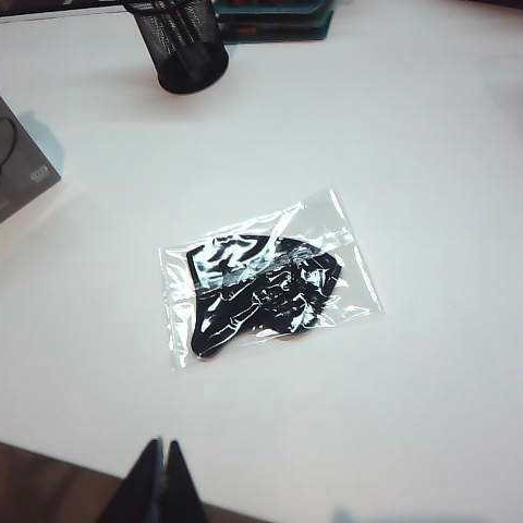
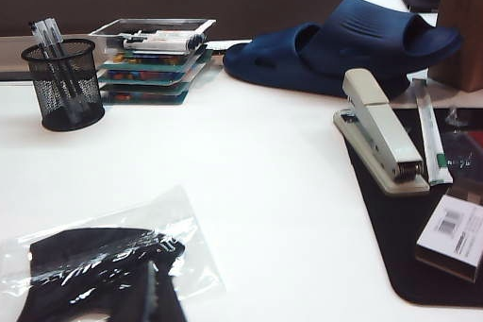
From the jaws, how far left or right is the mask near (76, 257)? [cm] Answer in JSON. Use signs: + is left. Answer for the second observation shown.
{"left_cm": 8.8}
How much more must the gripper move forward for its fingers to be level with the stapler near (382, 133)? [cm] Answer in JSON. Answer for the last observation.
{"answer_cm": 26.1}
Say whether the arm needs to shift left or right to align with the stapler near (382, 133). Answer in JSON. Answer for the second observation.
{"answer": "right"}
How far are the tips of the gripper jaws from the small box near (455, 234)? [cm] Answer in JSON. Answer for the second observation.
{"answer_cm": 28.9}
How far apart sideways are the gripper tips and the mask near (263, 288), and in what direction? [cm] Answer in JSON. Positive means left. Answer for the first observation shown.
{"left_cm": -4.6}
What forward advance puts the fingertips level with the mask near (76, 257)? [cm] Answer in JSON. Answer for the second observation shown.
{"answer_cm": 16.6}
